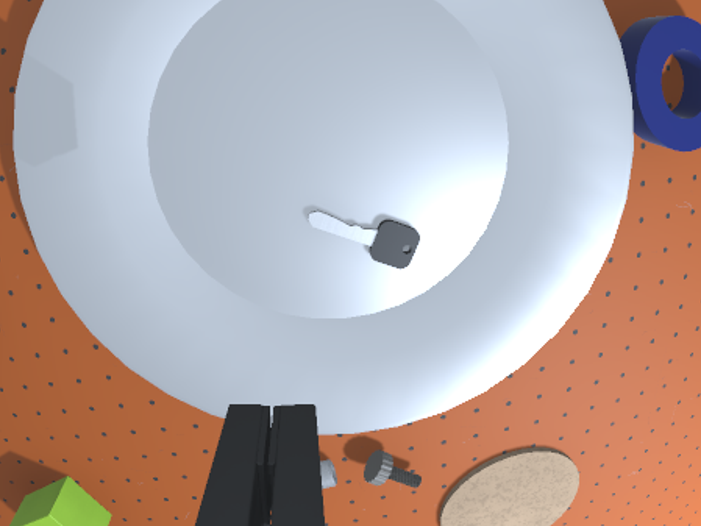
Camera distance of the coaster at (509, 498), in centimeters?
The camera is 28.4 centimeters from the coaster at (509, 498).
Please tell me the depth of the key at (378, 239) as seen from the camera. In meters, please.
It's about 0.209 meters away.
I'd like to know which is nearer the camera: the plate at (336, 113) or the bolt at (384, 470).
The plate, it seems.
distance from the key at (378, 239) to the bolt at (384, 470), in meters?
My estimate is 0.125 meters.
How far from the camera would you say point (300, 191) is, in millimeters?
That's 202 millimeters.
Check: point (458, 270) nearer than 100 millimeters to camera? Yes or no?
No.
